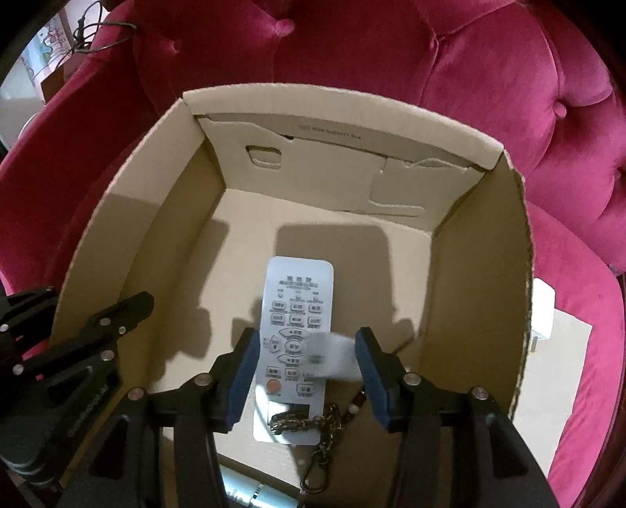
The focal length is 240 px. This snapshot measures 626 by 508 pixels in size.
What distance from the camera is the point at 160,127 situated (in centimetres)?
11.5

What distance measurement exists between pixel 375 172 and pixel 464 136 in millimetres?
70

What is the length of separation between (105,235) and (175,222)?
0.221ft

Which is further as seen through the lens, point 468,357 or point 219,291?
point 219,291

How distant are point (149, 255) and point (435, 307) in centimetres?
21.2

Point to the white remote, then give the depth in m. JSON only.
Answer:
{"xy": [299, 312], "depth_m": 0.159}

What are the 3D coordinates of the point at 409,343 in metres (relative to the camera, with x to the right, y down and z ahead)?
(0.077, 0.056, 0.170)

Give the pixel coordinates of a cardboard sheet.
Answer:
(555, 376)

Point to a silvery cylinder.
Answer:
[254,488]

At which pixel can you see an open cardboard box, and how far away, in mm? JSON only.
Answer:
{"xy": [484, 250], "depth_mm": 109}

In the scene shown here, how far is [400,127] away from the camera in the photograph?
0.364ft

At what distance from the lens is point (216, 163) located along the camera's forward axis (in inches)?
7.44

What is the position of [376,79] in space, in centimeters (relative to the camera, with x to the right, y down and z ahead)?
(7.6, -21.7, 20.2)

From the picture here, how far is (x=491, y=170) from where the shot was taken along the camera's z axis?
0.106 metres

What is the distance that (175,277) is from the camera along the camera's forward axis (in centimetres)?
18.5

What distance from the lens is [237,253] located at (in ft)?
0.662

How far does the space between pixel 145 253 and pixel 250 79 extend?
27.2 centimetres

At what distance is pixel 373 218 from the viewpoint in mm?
205

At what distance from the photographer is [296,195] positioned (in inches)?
8.14

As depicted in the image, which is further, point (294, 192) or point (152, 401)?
point (294, 192)

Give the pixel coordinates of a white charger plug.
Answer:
(544,306)

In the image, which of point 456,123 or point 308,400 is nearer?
point 456,123

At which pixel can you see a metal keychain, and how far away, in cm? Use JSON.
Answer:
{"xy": [309, 424], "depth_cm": 13.9}
